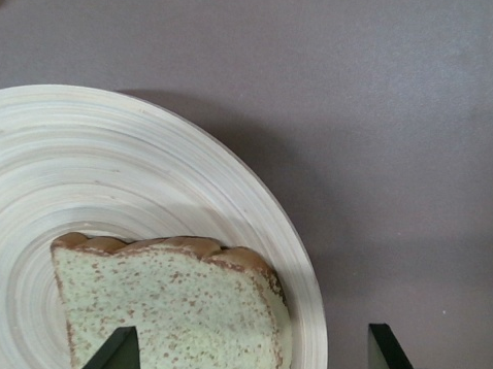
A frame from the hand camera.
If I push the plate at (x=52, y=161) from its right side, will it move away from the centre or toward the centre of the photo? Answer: Away from the centre
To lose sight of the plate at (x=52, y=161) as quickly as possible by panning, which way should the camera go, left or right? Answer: Right
